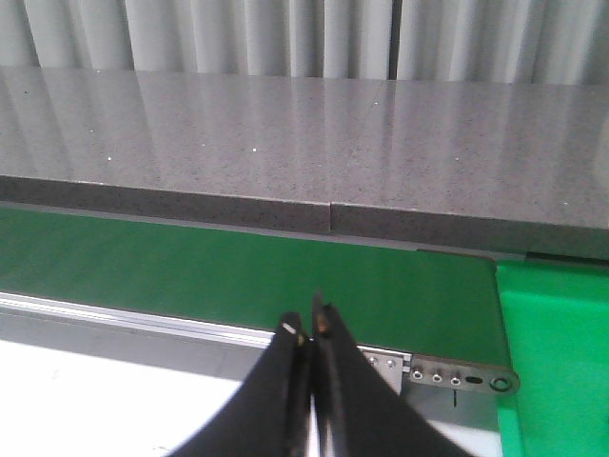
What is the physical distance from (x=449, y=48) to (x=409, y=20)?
10.6 centimetres

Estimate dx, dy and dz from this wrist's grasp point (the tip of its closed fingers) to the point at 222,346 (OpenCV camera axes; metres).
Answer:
(-0.075, 0.085, 0.310)

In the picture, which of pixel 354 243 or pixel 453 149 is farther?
pixel 453 149

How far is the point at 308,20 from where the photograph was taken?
43.02 inches

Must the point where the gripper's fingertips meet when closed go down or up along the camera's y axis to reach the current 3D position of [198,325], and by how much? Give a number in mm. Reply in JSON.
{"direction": "down", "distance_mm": 64}

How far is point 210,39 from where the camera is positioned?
1.16 m

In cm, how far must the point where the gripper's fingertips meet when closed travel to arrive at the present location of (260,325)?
30.4

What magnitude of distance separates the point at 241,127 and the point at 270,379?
763 millimetres

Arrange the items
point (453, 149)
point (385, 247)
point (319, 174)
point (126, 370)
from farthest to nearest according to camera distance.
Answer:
point (453, 149) → point (319, 174) → point (385, 247) → point (126, 370)

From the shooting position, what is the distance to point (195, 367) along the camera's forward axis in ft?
1.52

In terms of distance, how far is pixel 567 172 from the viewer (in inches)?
24.12

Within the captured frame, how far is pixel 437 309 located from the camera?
42.2 centimetres

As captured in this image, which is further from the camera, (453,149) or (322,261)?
(453,149)

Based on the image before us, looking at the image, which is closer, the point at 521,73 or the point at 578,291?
the point at 578,291

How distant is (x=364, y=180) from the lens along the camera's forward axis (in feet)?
1.99

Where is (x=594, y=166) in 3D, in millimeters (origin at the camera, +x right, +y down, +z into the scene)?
(390, -68, 630)

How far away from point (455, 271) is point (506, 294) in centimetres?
11.7

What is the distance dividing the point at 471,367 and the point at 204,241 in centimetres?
30.6

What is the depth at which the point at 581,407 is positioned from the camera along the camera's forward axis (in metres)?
0.41

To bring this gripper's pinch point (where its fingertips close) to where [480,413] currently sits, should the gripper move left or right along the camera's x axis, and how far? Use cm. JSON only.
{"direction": "right", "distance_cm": 15.1}

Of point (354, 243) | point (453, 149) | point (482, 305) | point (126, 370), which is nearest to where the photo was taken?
point (482, 305)

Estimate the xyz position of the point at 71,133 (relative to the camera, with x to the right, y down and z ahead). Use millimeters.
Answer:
(-388, -141, 798)

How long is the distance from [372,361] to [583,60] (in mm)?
901

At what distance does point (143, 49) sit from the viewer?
1.21m

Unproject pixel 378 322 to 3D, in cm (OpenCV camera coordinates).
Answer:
(6.7, 9.2, 41.1)

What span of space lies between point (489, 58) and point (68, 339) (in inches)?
38.46

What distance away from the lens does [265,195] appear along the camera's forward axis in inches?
22.63
